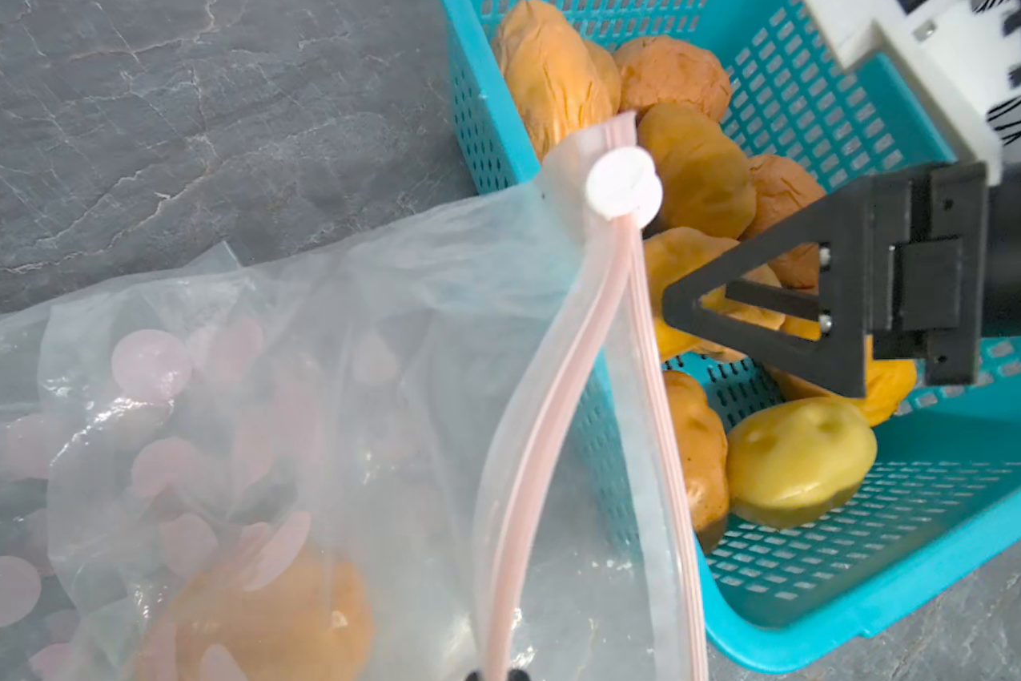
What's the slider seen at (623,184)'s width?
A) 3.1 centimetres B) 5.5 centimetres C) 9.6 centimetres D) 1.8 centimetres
D
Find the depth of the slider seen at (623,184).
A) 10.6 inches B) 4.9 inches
B
